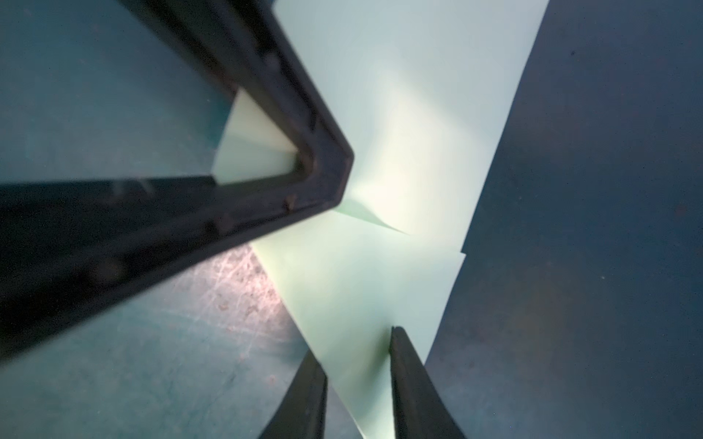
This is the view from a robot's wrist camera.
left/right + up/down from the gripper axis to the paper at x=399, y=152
right: 2.0 centimeters, then up: 6.0 centimeters
